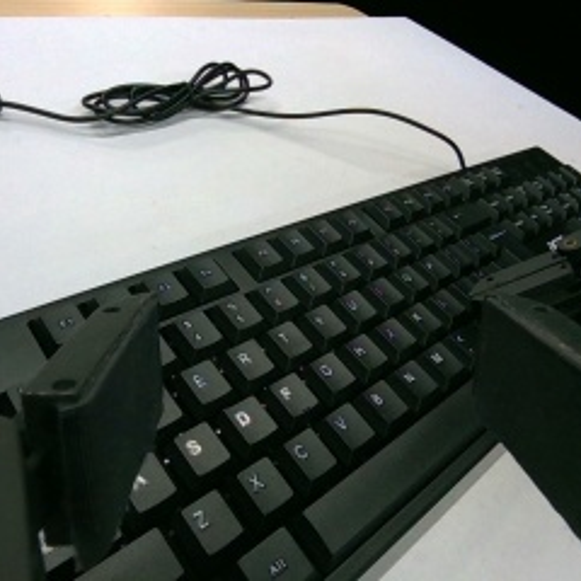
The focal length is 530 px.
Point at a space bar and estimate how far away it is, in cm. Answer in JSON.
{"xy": [359, 504], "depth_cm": 16.1}
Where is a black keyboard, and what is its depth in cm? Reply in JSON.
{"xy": [323, 434], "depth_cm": 17.8}
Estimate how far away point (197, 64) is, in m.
0.38
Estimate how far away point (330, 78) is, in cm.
43.2
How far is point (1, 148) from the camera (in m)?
0.26
